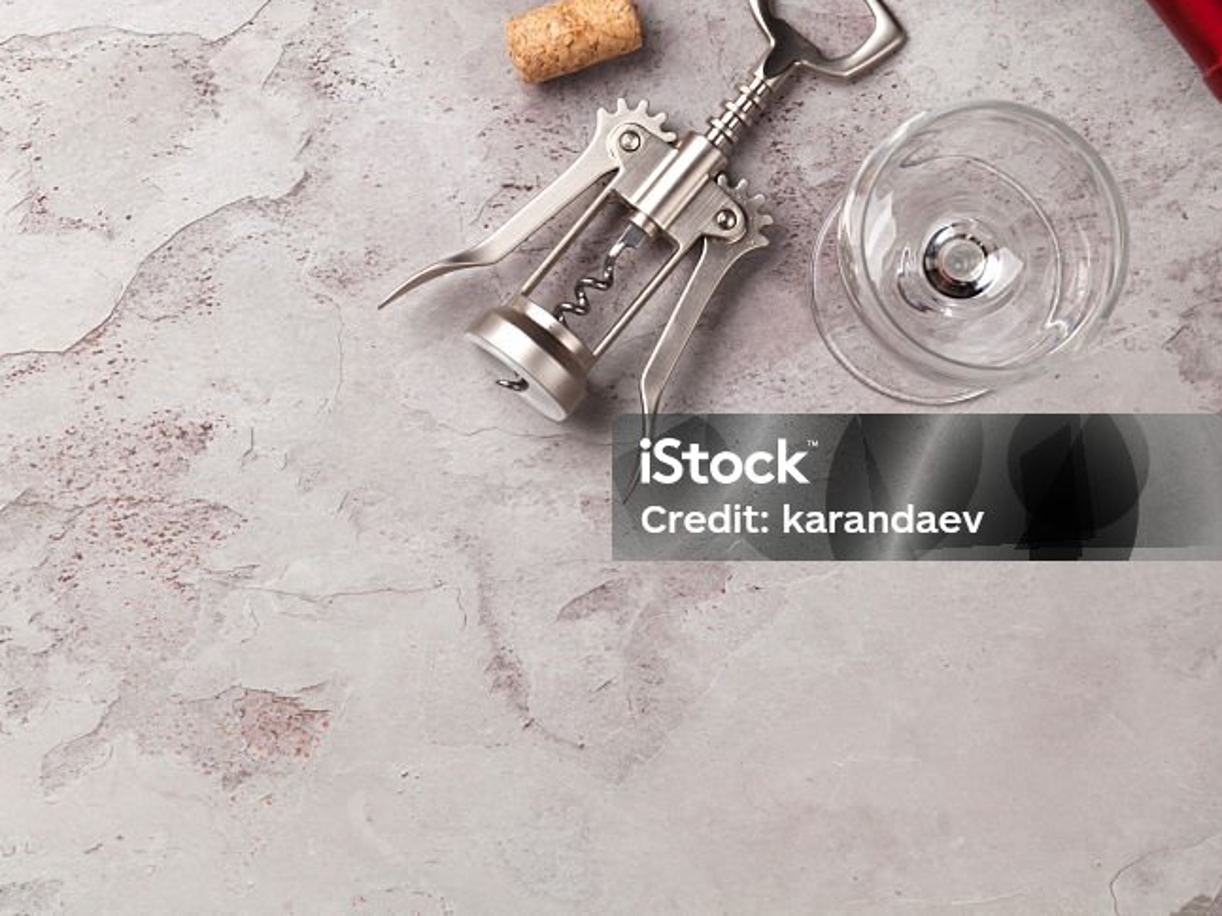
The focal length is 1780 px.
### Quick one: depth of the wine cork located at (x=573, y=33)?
Depth: 533 millimetres.

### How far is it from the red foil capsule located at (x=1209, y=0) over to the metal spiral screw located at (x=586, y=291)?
Best guess: 194 millimetres.

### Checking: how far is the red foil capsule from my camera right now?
It's 466 millimetres away.

